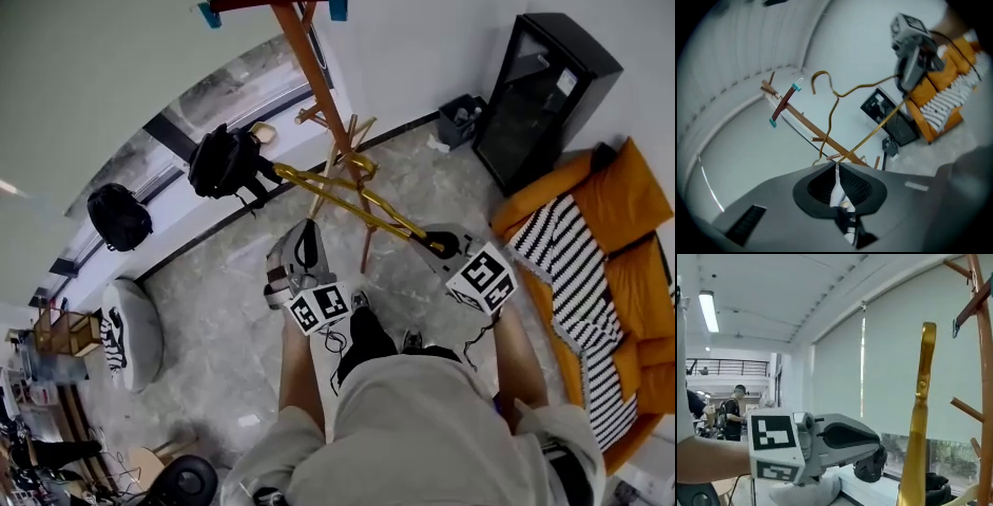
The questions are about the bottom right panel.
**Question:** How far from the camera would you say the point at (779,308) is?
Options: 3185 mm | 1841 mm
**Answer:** 3185 mm

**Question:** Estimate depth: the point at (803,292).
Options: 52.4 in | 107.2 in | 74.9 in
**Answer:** 107.2 in

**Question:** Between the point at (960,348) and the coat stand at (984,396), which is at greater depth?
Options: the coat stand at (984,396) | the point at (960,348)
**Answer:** the point at (960,348)

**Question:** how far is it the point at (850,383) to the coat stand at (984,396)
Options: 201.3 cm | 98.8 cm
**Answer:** 201.3 cm

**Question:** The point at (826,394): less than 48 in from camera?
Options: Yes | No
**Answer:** No

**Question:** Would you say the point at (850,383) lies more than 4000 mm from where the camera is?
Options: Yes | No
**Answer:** No

